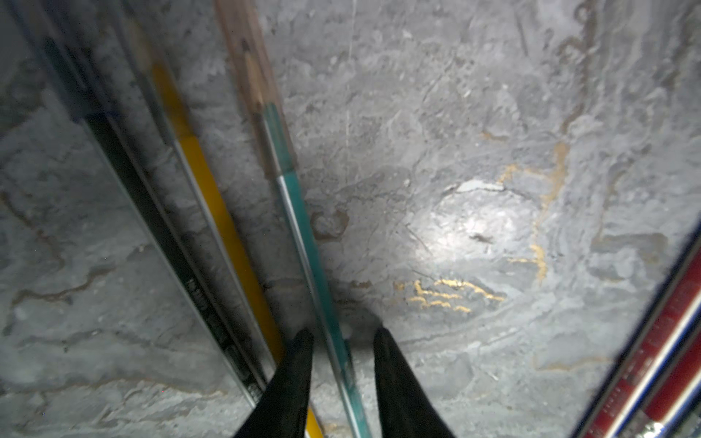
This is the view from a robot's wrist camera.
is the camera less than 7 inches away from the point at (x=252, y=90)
Yes.
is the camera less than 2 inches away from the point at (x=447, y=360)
No.
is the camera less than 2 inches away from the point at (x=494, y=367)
No.
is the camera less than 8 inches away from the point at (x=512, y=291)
Yes.
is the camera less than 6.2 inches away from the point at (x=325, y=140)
Yes.
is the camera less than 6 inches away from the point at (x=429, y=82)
Yes.
